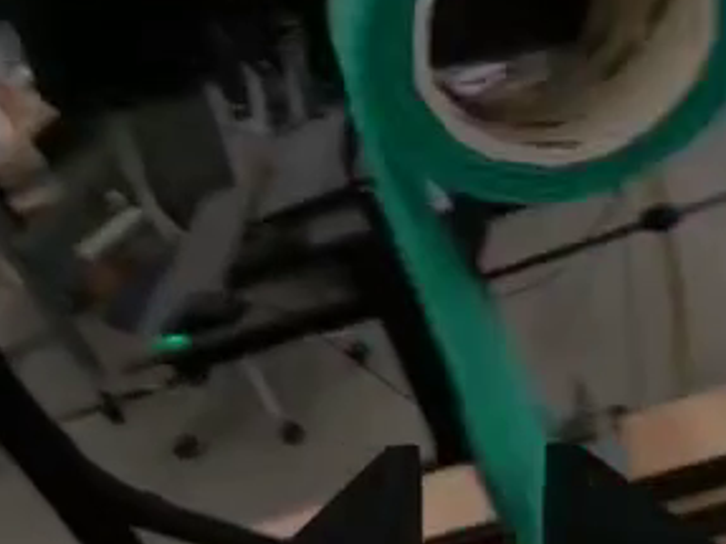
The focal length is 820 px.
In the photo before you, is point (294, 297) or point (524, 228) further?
point (524, 228)

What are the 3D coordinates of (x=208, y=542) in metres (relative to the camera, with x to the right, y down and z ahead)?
(-0.134, 0.235, 0.695)

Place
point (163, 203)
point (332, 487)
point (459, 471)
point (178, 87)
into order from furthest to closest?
point (163, 203), point (332, 487), point (459, 471), point (178, 87)

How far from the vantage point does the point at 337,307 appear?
1054 millimetres

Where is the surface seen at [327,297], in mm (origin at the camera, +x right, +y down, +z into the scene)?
(-45, 34, 1063)

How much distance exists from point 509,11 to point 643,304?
7.708 feet

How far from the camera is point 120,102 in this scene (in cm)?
19.4

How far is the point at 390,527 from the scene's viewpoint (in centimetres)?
7.7

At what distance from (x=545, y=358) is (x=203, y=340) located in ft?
4.698

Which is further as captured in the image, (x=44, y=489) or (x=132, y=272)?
(x=132, y=272)

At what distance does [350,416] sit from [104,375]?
3.467 feet

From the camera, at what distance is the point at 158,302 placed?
1220mm

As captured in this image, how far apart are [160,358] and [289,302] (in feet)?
0.641

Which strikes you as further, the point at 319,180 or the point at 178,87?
the point at 319,180

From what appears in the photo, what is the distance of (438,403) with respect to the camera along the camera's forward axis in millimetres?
1060

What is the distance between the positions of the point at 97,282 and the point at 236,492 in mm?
1044

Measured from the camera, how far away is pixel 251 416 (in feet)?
8.140

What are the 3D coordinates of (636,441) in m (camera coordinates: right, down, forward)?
(0.278, 0.172, 0.809)

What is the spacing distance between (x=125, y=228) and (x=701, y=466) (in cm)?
223.7

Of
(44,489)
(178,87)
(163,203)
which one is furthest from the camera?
(163,203)

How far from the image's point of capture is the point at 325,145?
1.253 metres

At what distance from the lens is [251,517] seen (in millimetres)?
2069

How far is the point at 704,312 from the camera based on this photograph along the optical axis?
2.214 m
